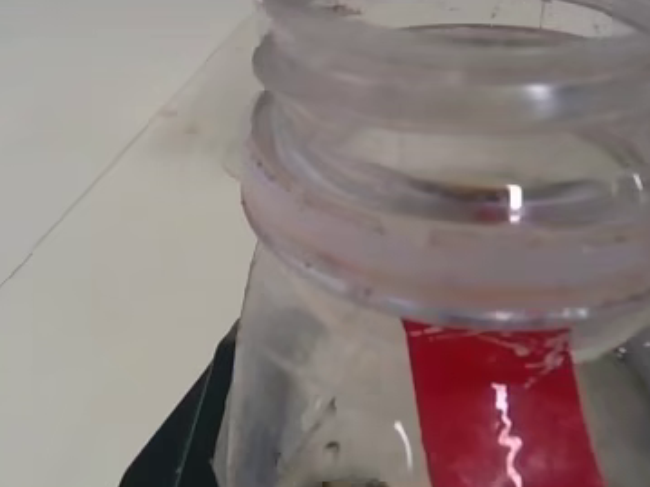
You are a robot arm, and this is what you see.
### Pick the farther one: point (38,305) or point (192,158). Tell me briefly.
The farther one is point (192,158).

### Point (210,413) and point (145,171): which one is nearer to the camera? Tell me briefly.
Pretty sure it's point (210,413).

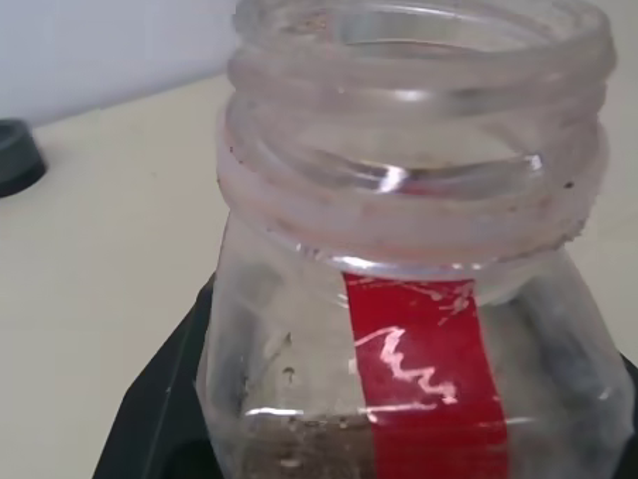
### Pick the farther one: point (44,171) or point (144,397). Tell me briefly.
The farther one is point (44,171).

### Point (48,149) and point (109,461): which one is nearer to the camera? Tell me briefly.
Pretty sure it's point (109,461).

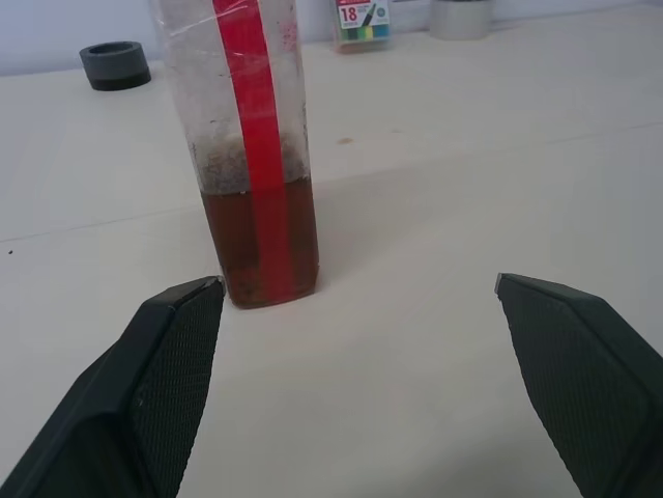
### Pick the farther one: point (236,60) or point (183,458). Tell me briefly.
The farther one is point (236,60).

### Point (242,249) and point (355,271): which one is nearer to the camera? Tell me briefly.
Pretty sure it's point (242,249).

